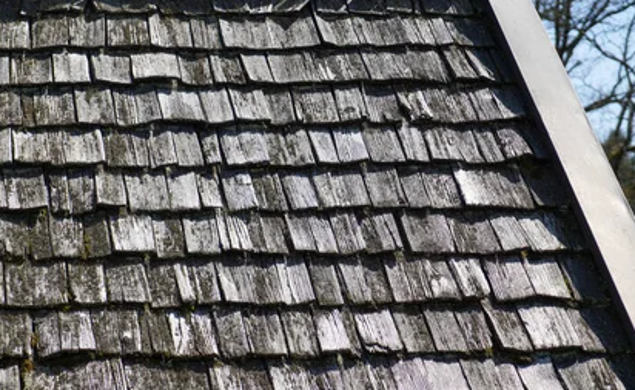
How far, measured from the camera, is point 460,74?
188 inches

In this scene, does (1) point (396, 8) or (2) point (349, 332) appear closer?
(2) point (349, 332)

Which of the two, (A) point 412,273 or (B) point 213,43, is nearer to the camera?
(A) point 412,273

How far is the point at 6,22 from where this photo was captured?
475 cm

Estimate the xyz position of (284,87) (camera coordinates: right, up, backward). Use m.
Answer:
(-0.15, 0.49, -4.62)

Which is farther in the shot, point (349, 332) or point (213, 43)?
point (213, 43)

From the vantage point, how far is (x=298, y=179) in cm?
424

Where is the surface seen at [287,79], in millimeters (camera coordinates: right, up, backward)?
(-136, 525, -4642)

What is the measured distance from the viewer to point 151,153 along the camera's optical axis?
4.24 meters

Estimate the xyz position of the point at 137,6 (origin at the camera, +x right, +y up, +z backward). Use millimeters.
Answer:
(-860, 900, -4916)

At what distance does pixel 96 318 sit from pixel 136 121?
106 centimetres

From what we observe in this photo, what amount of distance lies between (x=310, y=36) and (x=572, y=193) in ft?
4.81

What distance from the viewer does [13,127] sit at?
428cm

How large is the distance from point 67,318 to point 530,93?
2.33m

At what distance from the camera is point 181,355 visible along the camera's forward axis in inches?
139

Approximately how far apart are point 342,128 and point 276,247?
0.76m

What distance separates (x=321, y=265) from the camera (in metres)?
3.93

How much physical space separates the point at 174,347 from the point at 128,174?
89 centimetres

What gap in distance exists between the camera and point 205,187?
4147 millimetres

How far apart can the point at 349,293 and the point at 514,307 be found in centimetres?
65

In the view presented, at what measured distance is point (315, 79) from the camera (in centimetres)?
465
